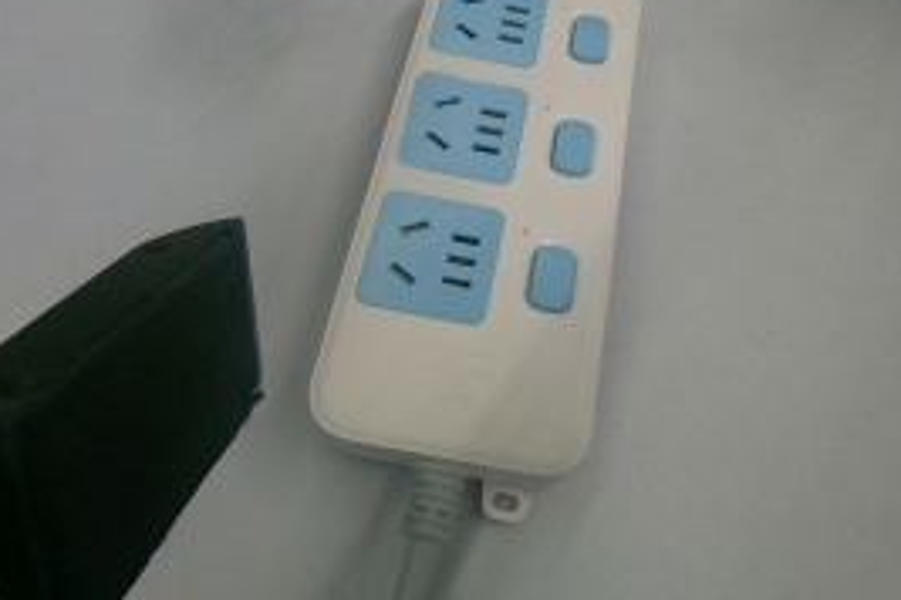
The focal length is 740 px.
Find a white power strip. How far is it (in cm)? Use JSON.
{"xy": [460, 358], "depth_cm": 18.7}
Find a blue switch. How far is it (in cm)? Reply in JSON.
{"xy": [555, 261], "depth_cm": 20.1}
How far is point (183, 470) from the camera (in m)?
0.074
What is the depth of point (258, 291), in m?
0.220
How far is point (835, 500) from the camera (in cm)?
20.9
